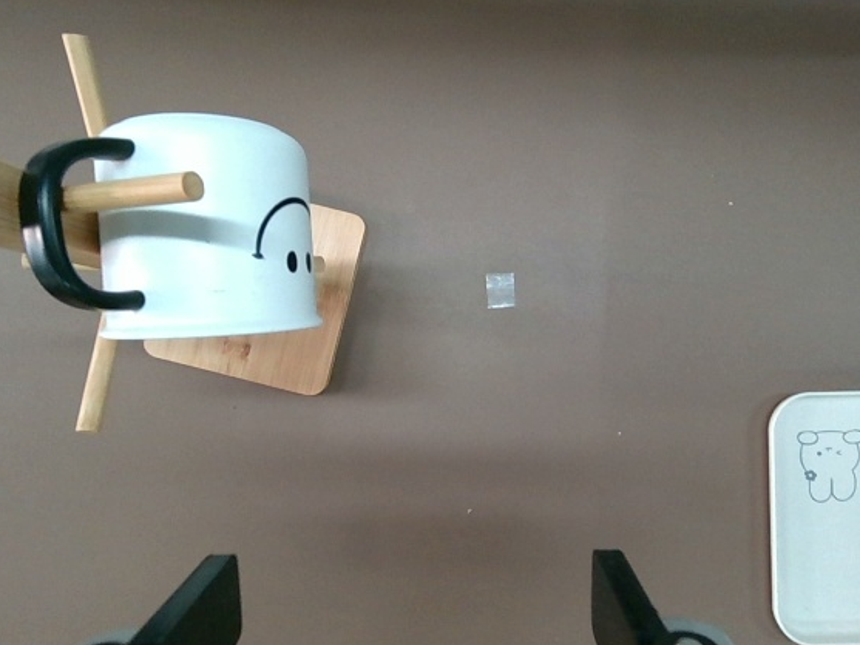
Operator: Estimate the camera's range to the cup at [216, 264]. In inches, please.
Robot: 9.2 inches
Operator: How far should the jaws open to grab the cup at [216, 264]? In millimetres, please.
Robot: 106 millimetres
